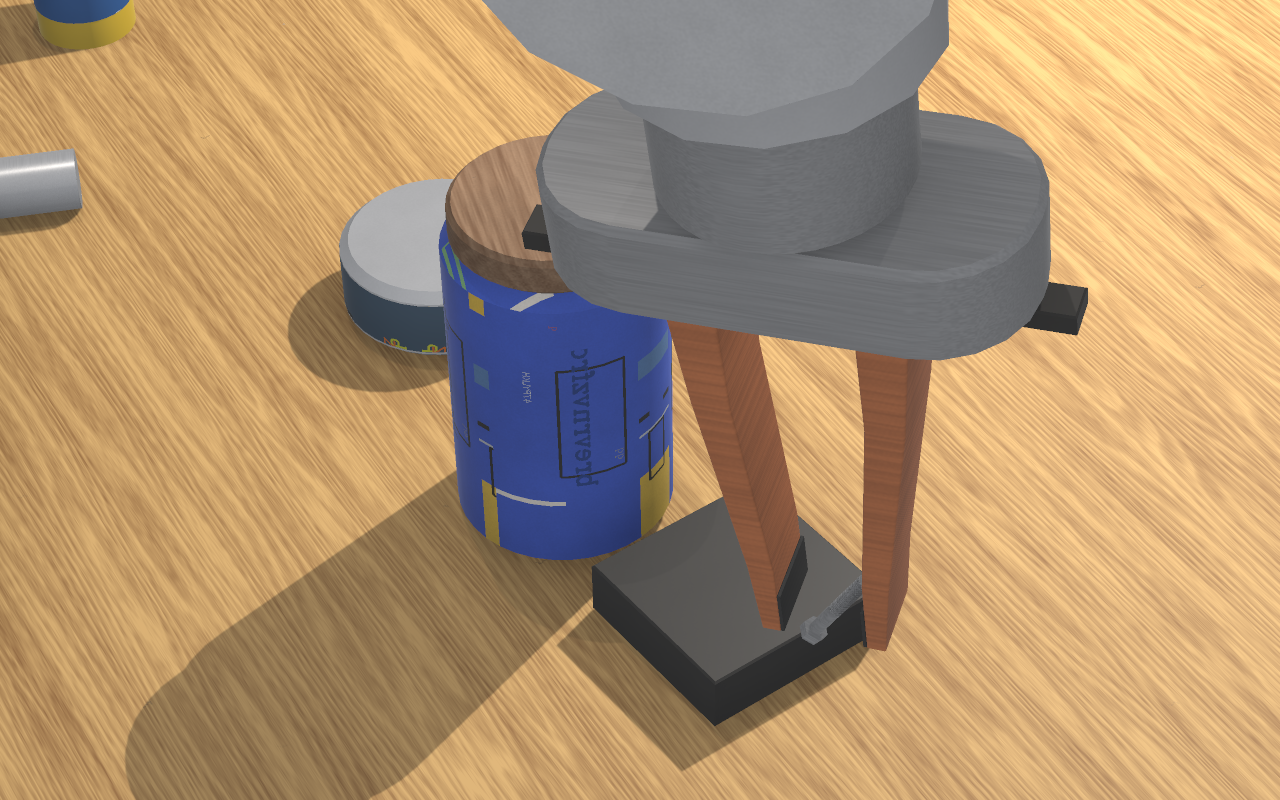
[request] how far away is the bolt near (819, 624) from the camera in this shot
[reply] 29.0 inches
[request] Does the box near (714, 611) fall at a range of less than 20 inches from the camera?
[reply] nope
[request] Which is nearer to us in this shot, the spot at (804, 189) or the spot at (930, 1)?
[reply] the spot at (930, 1)
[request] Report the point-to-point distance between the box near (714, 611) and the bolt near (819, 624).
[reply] 12.0 inches
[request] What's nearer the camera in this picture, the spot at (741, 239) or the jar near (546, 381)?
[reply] the spot at (741, 239)
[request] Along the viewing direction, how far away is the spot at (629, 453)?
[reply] 41.8 inches
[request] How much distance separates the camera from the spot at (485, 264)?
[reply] 39.5 inches
